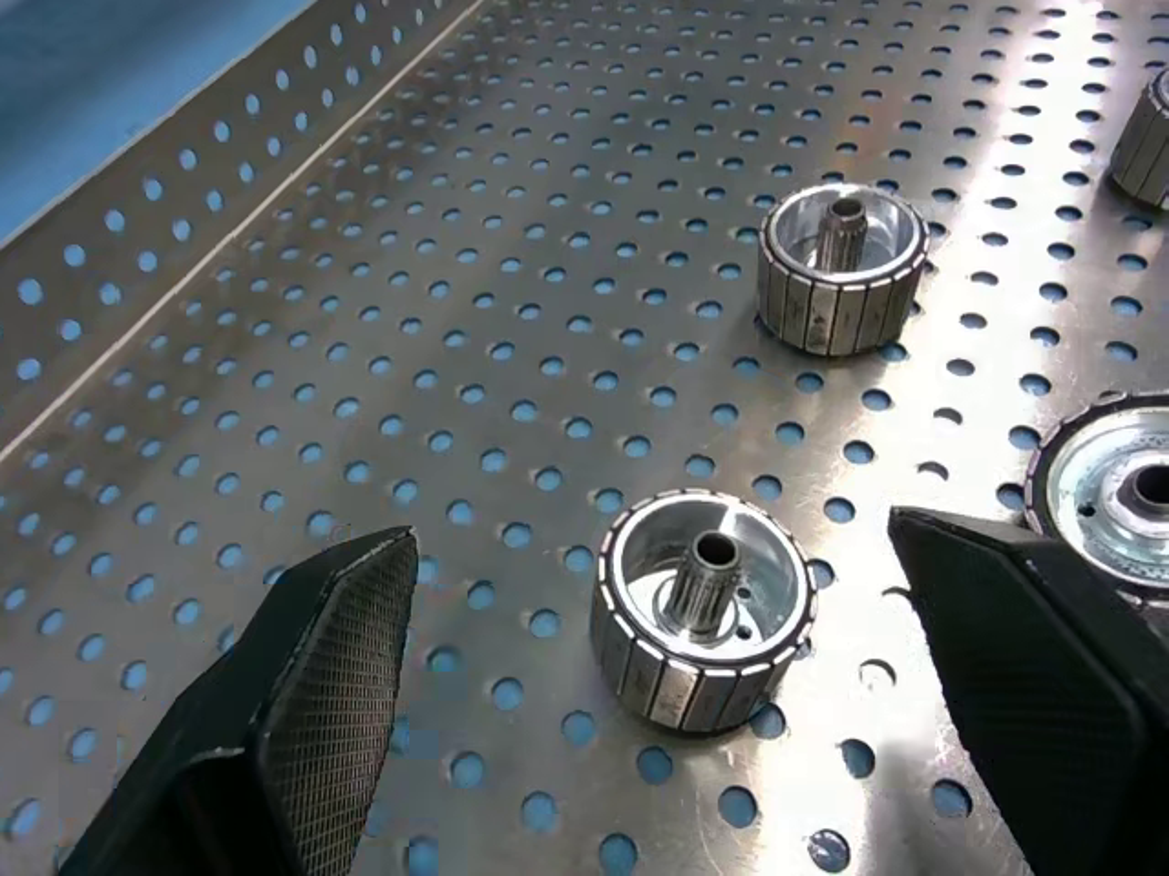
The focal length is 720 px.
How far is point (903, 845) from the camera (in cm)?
11.5
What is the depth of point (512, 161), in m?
0.245
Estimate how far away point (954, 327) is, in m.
0.175
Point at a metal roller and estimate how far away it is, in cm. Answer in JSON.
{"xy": [705, 610], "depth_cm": 11.6}
